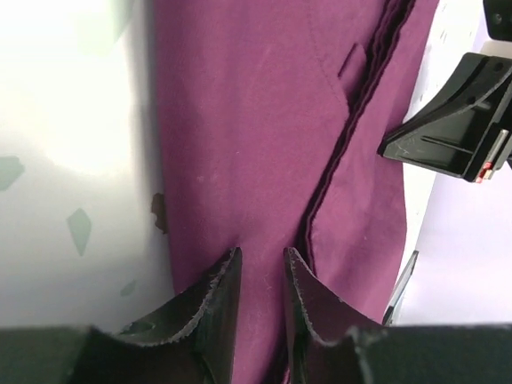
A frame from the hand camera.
Suppose you drive the end effector forward by 60 mm. Would you still come up short of the purple fabric at <260, 84>?
No
